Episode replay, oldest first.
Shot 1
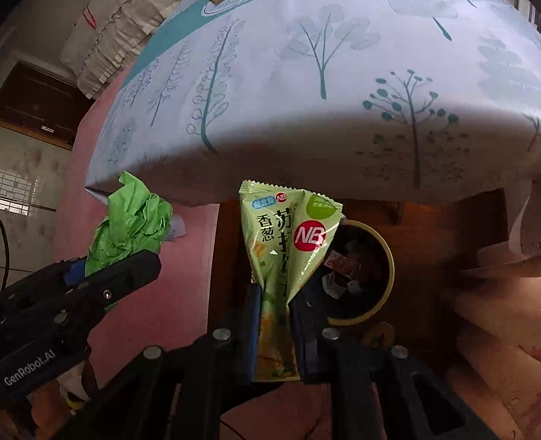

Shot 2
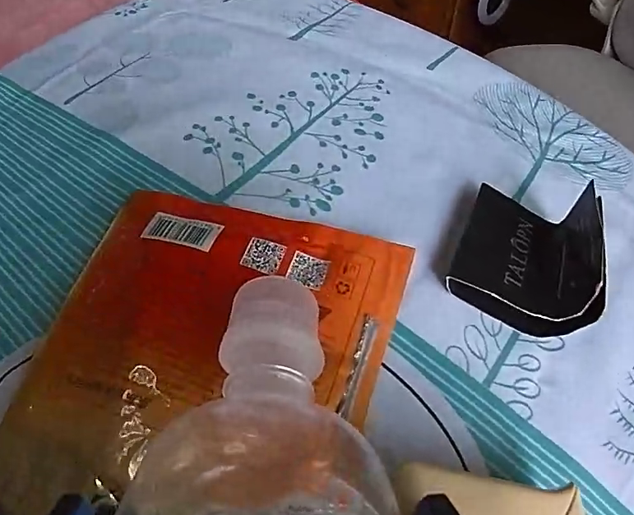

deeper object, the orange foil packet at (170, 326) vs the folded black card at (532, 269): The folded black card.
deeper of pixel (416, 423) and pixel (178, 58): Pixel (178, 58).
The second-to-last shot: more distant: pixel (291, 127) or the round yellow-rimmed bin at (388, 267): The round yellow-rimmed bin at (388, 267).
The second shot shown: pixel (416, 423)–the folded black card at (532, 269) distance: 7.9 cm.
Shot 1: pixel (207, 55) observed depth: 18.2 cm.
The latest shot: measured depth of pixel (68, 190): 21.0 cm.
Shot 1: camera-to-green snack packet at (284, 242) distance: 12.2 cm.
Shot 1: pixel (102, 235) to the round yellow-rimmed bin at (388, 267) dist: 48.5 cm.
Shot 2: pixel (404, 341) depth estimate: 17.3 cm.
